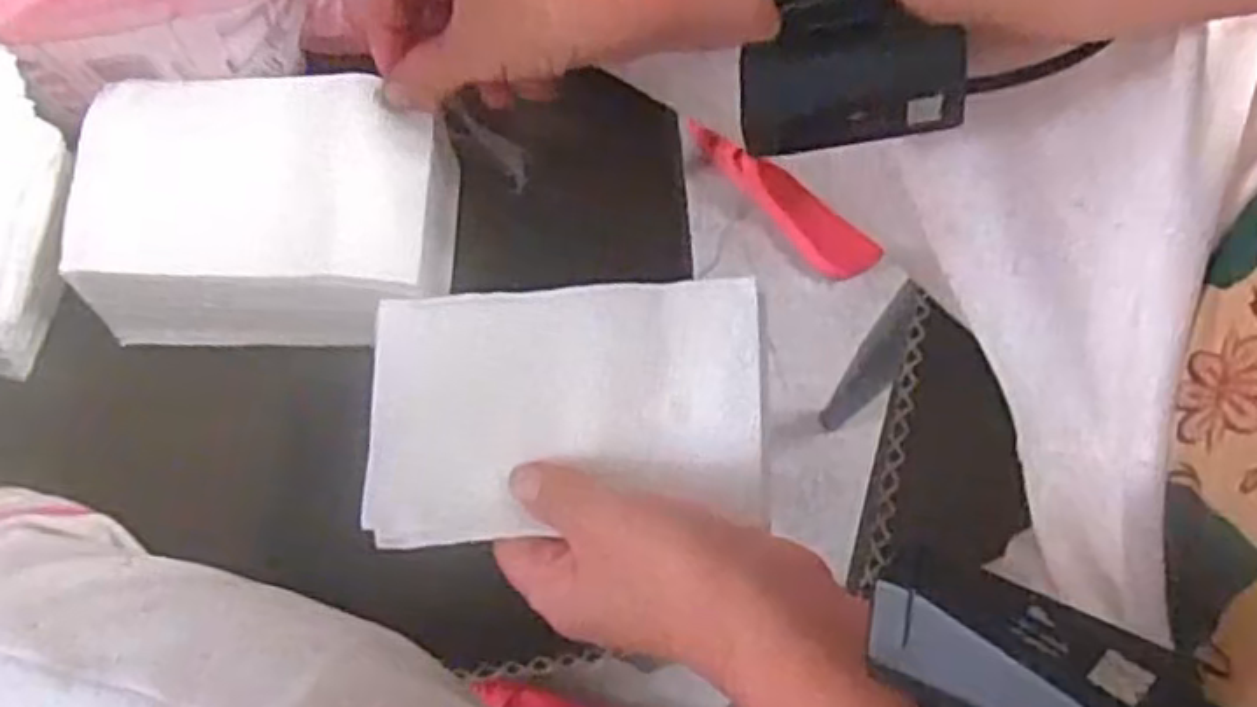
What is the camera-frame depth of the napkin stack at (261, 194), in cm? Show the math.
Edge pixels: (64, 214), (457, 214)
True size parallel to the image plane ≈ 16.3 cm
Size in pixels = 457 − 64 = 393 px
Focal length ≈ 1060 px
Depth = focal length × true size ÷ size in pixels = 1060 × 16.3 ÷ 393 = 44.0 cm
